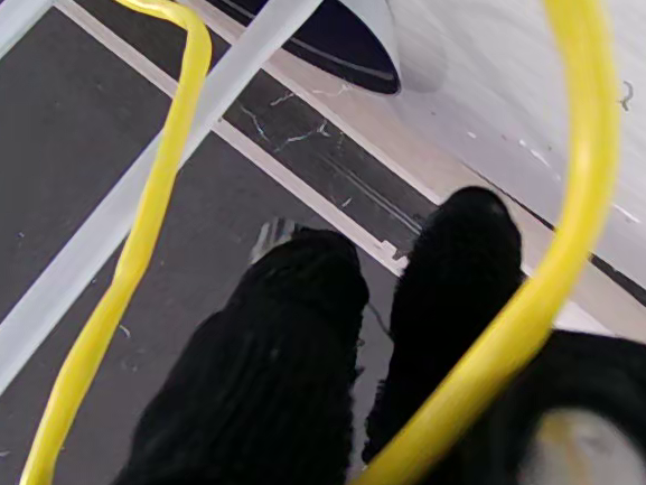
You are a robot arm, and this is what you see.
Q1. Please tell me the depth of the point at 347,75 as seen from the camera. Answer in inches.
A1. 12.7 in

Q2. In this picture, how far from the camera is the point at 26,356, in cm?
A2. 16.1 cm

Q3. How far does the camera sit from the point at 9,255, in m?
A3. 0.473 m

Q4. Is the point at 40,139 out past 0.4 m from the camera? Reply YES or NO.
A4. YES

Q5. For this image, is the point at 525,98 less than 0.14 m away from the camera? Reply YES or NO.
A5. NO

